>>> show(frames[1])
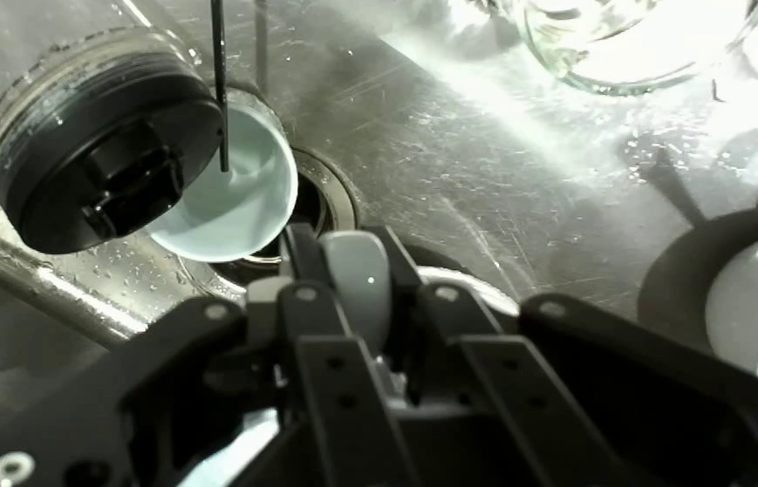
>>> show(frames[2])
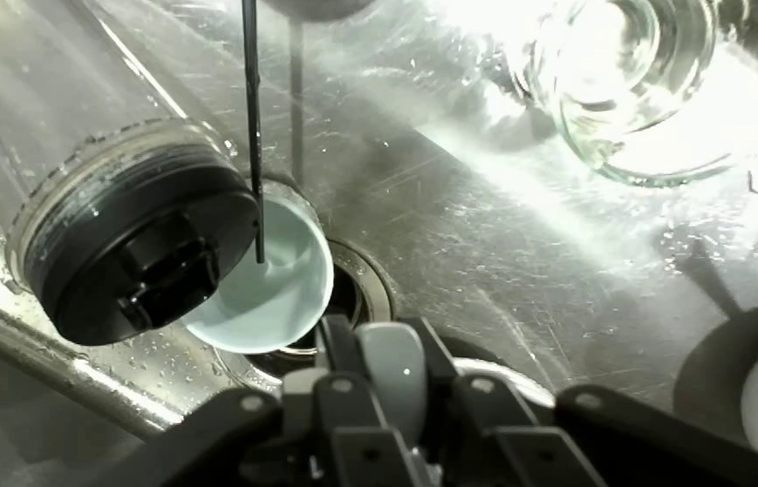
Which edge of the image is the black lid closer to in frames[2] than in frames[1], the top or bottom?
Bottom
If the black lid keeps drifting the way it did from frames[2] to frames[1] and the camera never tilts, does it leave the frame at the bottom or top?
Top
